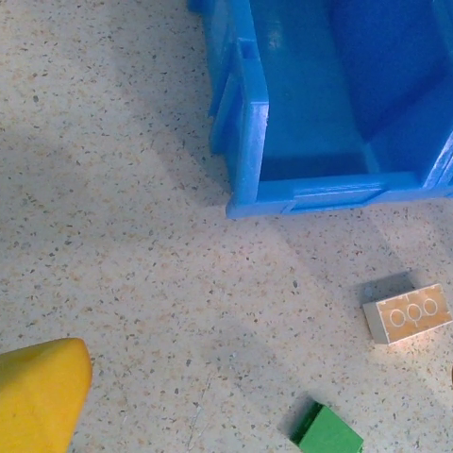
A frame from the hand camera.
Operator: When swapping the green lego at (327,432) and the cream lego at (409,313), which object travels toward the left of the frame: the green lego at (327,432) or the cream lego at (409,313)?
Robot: The cream lego.
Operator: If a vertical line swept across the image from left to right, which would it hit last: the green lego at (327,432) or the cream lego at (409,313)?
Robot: The cream lego.
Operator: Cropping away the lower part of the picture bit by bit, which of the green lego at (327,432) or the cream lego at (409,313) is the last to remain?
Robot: The cream lego.
